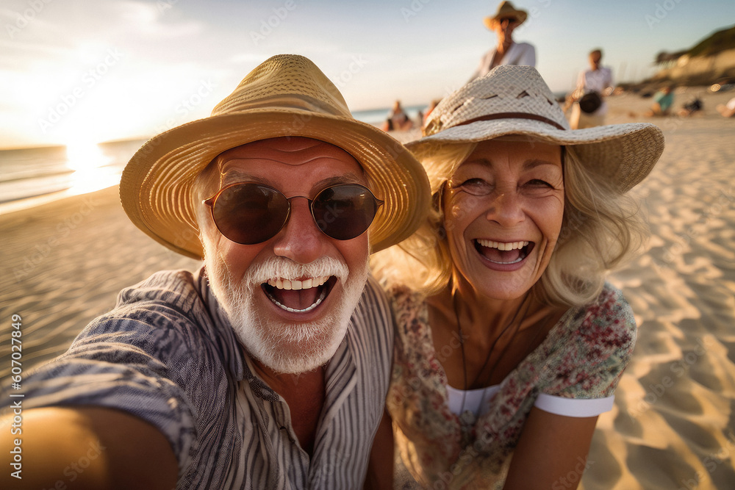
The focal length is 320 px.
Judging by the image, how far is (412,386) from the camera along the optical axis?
2033 millimetres

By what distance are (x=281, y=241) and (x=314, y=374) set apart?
76 cm

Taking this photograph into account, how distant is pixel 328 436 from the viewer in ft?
5.05

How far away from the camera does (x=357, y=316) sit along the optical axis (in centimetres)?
183

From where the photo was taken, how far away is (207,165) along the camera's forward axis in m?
1.47

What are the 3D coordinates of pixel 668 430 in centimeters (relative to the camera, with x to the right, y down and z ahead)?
(212, 131, 228)

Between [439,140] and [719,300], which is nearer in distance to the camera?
[439,140]

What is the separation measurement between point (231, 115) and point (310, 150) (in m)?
0.34

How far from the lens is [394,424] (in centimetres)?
267

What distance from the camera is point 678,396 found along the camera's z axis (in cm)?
250

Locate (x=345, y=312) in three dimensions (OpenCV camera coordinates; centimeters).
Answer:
(-10, 31, 150)

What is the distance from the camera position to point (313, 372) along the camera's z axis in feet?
5.46

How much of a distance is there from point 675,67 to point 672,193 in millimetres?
47862

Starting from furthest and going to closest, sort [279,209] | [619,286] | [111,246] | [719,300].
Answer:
1. [111,246]
2. [619,286]
3. [719,300]
4. [279,209]

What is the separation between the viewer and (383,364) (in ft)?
6.21

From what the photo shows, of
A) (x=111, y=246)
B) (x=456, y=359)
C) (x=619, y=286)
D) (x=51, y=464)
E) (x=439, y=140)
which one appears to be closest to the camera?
(x=51, y=464)

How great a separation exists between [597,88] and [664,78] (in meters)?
44.6

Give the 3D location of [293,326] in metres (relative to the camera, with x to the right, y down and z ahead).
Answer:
(-0.31, 0.35, 1.38)

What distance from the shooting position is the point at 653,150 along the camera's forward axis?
5.94 feet

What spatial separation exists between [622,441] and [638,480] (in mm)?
278

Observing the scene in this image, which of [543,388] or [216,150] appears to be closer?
[216,150]

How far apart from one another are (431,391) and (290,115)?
1713 millimetres
